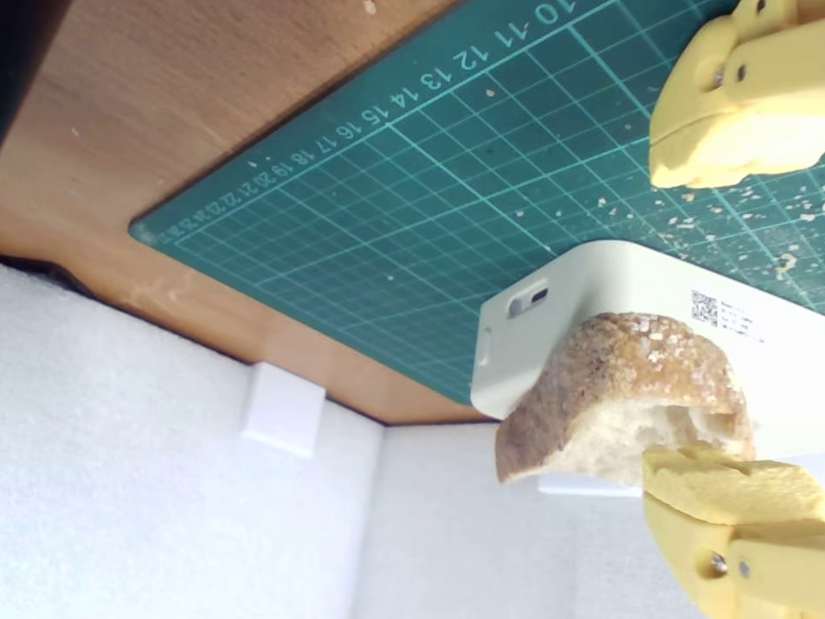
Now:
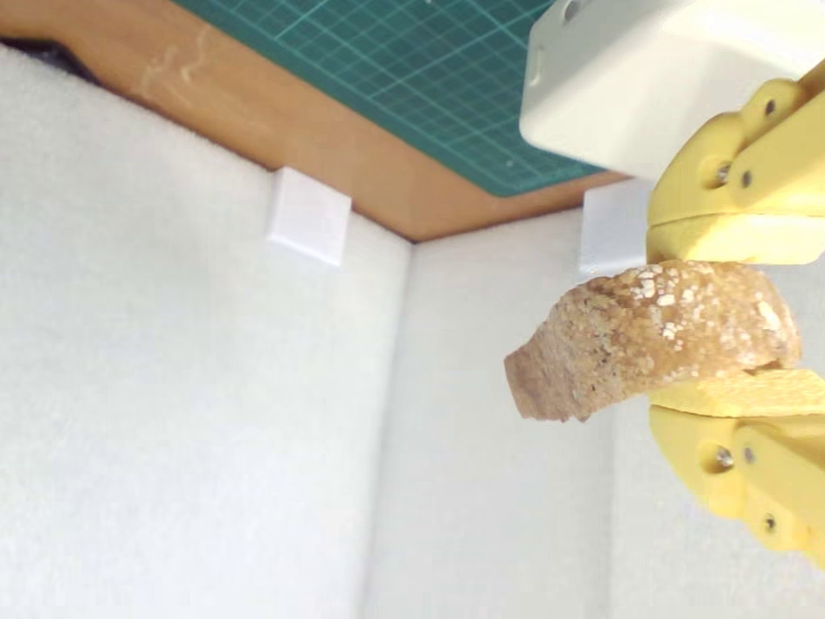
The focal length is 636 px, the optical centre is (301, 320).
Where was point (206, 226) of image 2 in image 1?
[183, 422]
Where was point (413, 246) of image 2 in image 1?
[385, 429]
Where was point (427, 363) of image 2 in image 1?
[396, 556]
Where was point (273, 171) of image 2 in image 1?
[250, 365]
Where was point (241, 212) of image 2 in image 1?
[218, 406]
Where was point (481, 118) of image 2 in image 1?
[442, 352]
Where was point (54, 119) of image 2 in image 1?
[45, 330]
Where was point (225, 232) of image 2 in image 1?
[201, 427]
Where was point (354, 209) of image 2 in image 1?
[328, 398]
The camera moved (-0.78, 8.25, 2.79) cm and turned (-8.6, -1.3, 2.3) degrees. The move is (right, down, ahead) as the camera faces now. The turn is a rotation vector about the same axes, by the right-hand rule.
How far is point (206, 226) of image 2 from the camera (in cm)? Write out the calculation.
Match in image 1: (183, 422)
Lens distortion: small
Corrected for the turn = (183, 422) rotated by (8.6, 1.3, -2.3) degrees = (202, 330)
Parallax in y = 330 - 226 = 104 px
Pixels from centre = 330 - 320 = 10 px
Depth = (focal length * move down - pixels from centre * move ahead) / parallax = (636 * 8.25 - 10 * 2.79) / 104 = (5247 - 27.9) / 104 = 5219.1 / 104 = 50.2 cm
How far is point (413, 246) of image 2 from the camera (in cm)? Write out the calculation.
Match in image 1: (385, 429)
Lens distortion: small
Corrected for the turn = (385, 429) rotated by (8.6, 1.3, -2.3) degrees = (401, 329)
Parallax in y = 329 - 246 = 83 px
Pixels from centre = 329 - 320 = 9 px
Depth = (focal length * move down - pixels from centre * move ahead) / parallax = (636 * 8.25 - 9 * 2.79) / 83 = (5247 - 25.11) / 83 = 5221.89 / 83 = 62.9 cm
